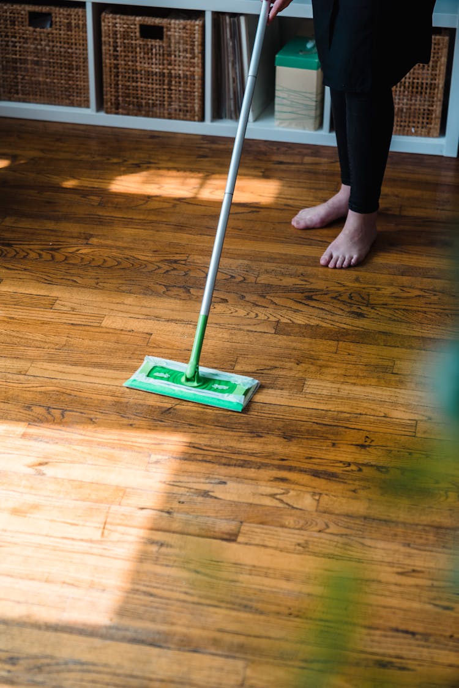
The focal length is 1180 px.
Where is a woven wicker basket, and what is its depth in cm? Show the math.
Location: (153, 64)
Edge pixels: (121, 7), (183, 119)
Span in the image = sqrt((183 - 121)^2 + (119 - 7)^2) = 128 px
True span: about 38.7 cm
Distance from the camera = focal length * true span / span in the image = 1180 * 38.7 / 128 = 356.8 cm
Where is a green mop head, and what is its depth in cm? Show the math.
Location: (194, 390)
Edge pixels: (134, 373), (253, 394)
Span in the image = sqrt((253 - 134)^2 + (394 - 373)^2) = 121 px
True span: about 25.9 cm
Distance from the camera = focal length * true span / span in the image = 1180 * 25.9 / 121 = 252.6 cm
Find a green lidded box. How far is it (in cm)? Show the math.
Location: (298, 85)
Edge pixels: (298, 36), (298, 128)
Span in the image = 128 - 36 = 92 px
True span: about 27.5 cm
Distance from the camera = focal length * true span / span in the image = 1180 * 27.5 / 92 = 352.7 cm
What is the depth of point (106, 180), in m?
3.344
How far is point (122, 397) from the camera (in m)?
2.542
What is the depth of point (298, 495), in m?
2.328
